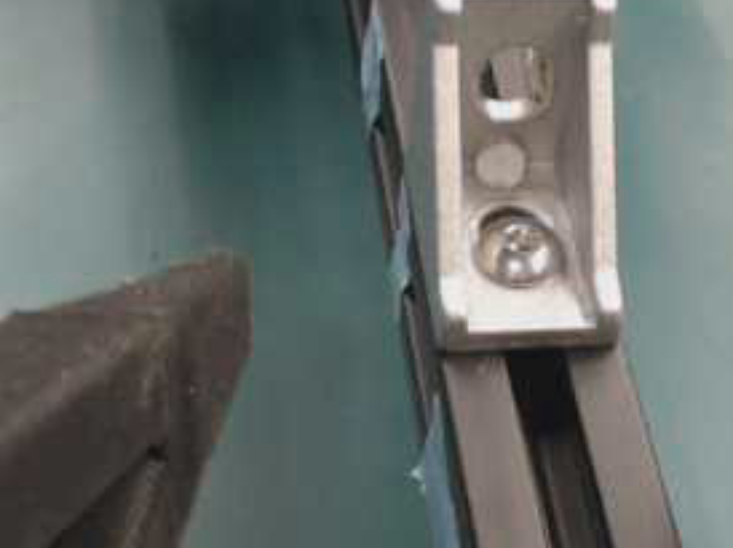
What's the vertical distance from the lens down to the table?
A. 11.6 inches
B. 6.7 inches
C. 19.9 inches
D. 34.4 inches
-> B
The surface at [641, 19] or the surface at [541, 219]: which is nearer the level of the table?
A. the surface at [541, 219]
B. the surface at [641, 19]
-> B
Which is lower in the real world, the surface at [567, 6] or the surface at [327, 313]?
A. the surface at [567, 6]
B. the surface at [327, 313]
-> B
